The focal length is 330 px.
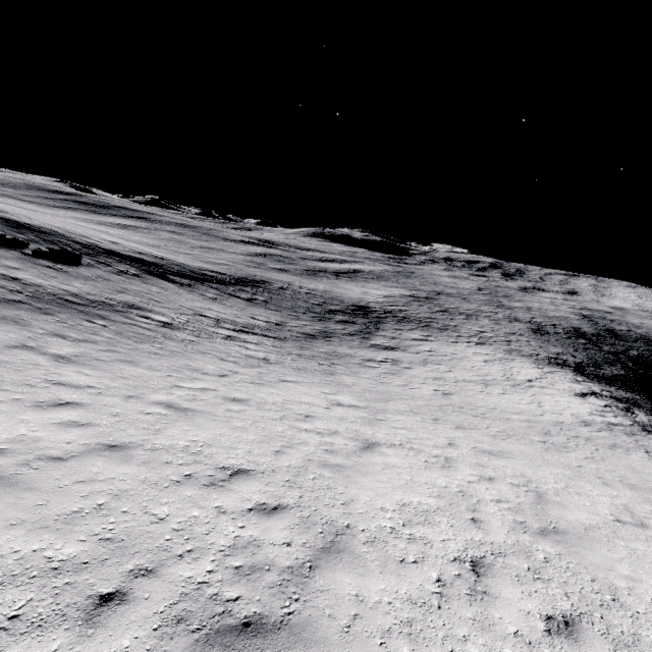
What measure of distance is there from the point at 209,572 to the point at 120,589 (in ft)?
2.90

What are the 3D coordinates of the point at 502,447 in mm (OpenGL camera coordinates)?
(5867, -4041, -10820)

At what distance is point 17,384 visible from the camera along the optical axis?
279 inches

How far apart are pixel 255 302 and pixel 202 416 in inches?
914

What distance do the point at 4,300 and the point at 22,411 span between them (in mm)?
9487

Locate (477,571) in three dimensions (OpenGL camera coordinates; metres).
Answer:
(2.23, -3.61, -4.80)

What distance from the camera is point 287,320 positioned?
28.1 metres

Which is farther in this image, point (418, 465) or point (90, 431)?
point (418, 465)

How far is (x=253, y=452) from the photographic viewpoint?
6891mm

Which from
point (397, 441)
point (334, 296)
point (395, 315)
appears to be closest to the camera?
point (397, 441)

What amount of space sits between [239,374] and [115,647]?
34.4 ft

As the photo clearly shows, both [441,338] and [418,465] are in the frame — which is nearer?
[418,465]

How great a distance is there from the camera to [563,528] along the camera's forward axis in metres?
6.55

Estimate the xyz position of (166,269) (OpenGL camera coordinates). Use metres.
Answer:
(-15.39, 5.46, -31.47)

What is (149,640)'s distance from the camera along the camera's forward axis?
2.90 meters

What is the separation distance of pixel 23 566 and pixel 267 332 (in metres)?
19.7

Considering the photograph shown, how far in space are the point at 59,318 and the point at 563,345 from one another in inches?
1834

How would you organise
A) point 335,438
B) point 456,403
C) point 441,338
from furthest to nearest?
point 441,338 > point 456,403 > point 335,438

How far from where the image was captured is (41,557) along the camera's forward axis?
3395mm

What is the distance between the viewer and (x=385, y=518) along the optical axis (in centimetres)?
570

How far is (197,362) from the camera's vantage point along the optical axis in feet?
43.0

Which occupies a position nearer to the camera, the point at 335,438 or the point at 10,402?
the point at 10,402

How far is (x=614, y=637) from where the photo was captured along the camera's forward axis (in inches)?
162
